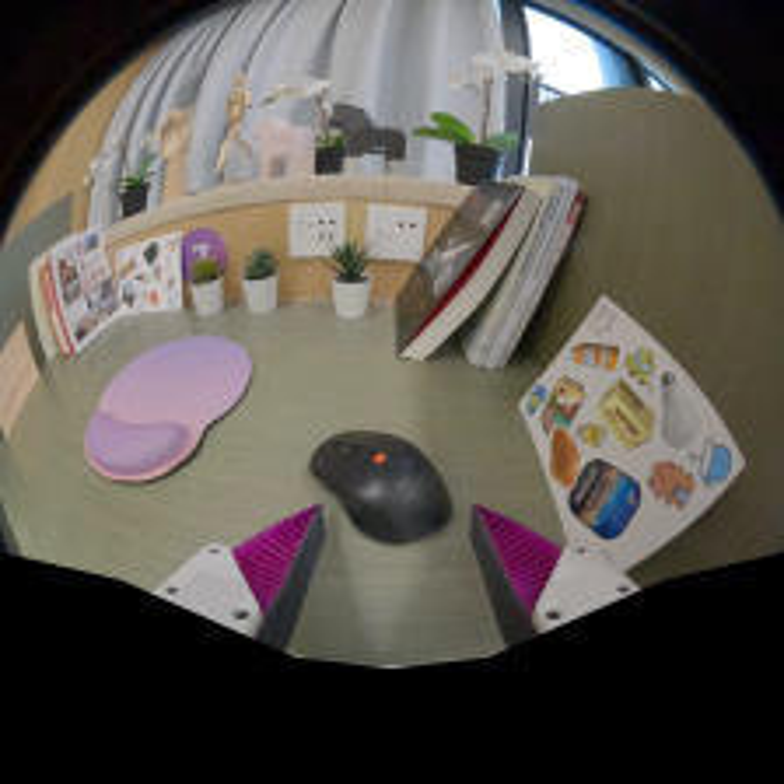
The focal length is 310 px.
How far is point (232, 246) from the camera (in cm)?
42.3
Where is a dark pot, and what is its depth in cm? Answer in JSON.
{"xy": [474, 166], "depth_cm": 37.6}
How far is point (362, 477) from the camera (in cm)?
18.8
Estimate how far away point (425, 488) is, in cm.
18.9
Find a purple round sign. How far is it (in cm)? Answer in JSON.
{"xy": [201, 243], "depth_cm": 41.0}
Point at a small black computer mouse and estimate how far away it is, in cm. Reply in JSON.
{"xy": [390, 491], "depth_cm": 18.3}
